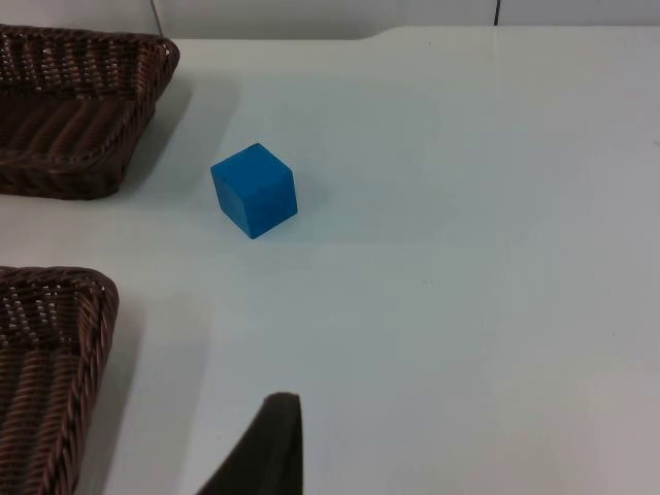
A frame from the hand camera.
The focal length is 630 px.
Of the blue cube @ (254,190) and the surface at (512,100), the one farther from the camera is the surface at (512,100).
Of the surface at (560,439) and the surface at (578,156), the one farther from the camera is the surface at (578,156).
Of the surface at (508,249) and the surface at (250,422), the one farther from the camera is the surface at (508,249).
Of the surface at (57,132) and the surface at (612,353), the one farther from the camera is the surface at (57,132).
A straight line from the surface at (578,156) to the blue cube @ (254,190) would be 295 mm long.
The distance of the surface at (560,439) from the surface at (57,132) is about 516 mm.
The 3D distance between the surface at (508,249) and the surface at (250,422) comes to 244 mm.
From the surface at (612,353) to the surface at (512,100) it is 295 mm.
